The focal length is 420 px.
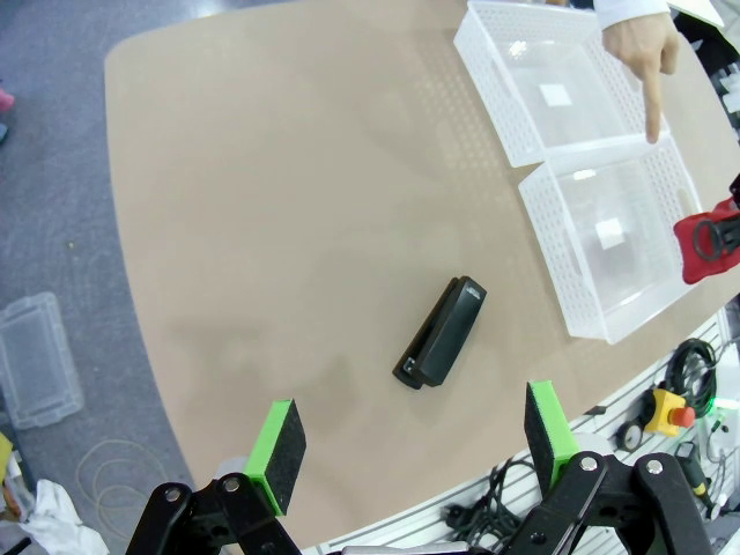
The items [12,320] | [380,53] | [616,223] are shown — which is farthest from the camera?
[12,320]

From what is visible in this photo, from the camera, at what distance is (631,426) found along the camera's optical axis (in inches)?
24.37

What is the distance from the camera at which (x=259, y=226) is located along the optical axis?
394 millimetres

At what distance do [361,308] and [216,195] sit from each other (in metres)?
0.18

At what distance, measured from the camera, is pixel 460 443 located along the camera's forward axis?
1.355ft

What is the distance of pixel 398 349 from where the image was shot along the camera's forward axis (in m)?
0.41

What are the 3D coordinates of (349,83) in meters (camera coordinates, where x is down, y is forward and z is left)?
(-0.227, 0.439, 0.024)

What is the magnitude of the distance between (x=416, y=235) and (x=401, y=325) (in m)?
0.10

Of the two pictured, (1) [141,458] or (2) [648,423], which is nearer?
(2) [648,423]

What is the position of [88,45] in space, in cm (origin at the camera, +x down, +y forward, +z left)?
(-95.1, 120.6, 113.0)

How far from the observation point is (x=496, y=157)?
1.553 ft

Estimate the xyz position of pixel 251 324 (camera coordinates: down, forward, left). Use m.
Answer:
(0.038, 0.380, 0.111)

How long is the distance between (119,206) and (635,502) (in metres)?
0.44

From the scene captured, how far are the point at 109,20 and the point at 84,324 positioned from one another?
4.067 feet

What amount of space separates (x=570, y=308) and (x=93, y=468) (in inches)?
53.23

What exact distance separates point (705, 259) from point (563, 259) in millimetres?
166

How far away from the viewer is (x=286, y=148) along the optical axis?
411mm

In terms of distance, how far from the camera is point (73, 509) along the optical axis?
94.8 cm

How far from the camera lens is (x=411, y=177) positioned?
44.1cm

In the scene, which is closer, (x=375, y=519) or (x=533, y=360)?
(x=375, y=519)

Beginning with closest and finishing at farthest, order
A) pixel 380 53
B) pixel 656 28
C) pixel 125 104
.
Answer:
1. pixel 656 28
2. pixel 125 104
3. pixel 380 53

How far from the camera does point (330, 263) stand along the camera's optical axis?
0.41m

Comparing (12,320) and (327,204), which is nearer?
(327,204)
